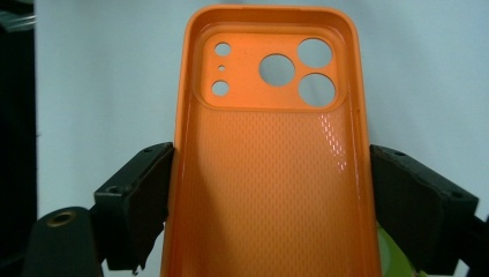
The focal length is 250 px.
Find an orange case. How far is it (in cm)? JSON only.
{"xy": [272, 217], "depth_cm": 8.5}
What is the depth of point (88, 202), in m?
0.167
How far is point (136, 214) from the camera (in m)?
0.062
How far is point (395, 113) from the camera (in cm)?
17.9
